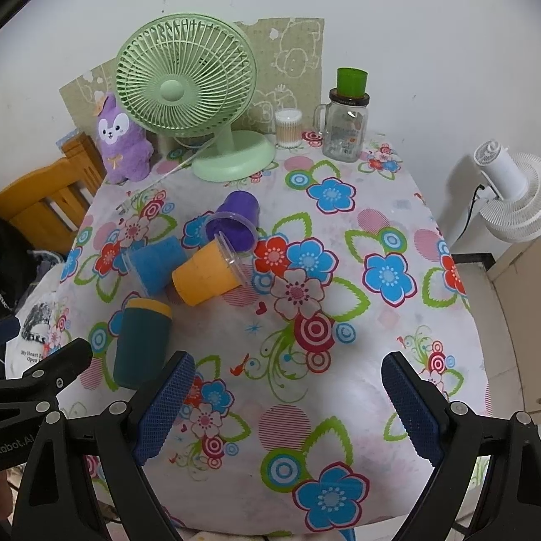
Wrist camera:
Input: closest to cam between the cotton-swab jar at [288, 119] and the orange cup at [212, 271]? Answer in JSON.
Output: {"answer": "orange cup"}
Input: Find the true width of the orange cup at [212, 271]. (Unit: centimeters) Answer in JSON.
Output: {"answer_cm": 5.9}
Input: camera to the green desk fan at [205, 96] distance pls
(Unit: centimeters) Answer in JSON.
Output: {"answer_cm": 26.4}
